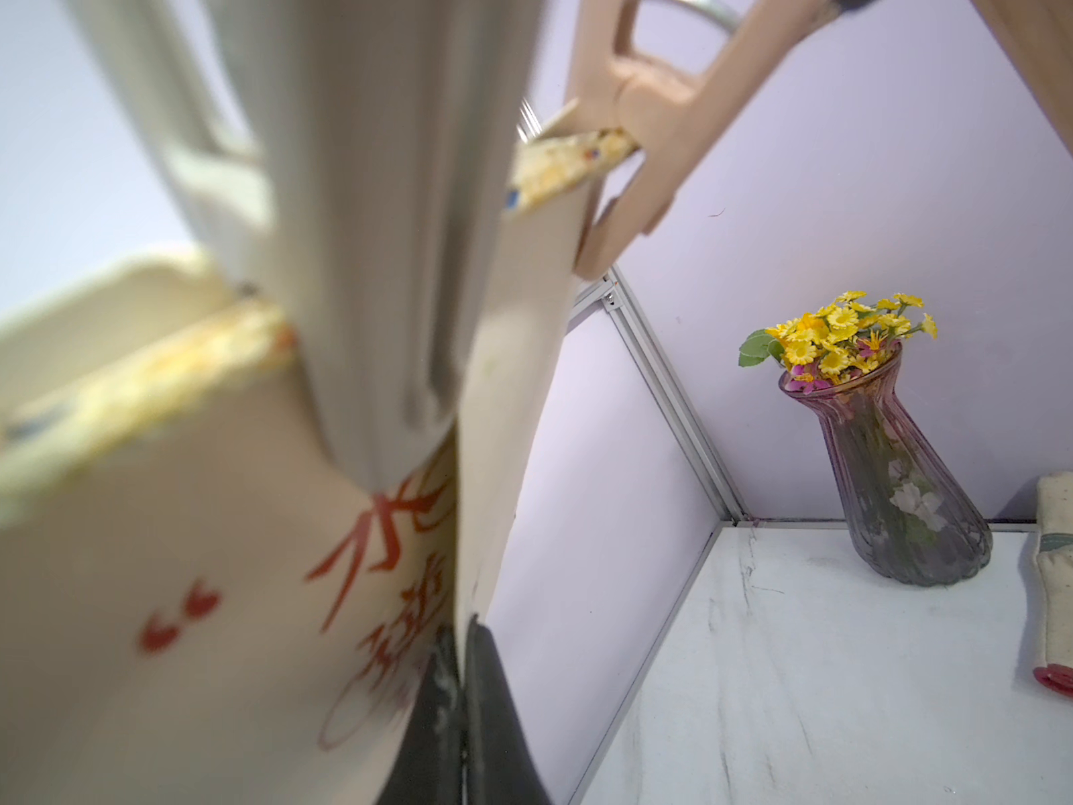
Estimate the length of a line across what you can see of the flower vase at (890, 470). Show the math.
True size ≈ 20.8 cm
Edges: (849, 382), (943, 583)
Size in the image = √((943 - 849)² + (583 - 382)²) = 222 px
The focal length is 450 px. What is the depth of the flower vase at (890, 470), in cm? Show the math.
Depth = focal length × true size / size in the image = 450 × 20.8 / 222 = 42.2 cm
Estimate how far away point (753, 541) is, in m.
0.60
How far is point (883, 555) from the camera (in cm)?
44.8
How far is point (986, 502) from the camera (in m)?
0.49
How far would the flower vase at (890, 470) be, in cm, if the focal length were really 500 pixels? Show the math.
Depth = focal length × true size / size in the image = 500 × 20.8 / 222 = 46.8 cm
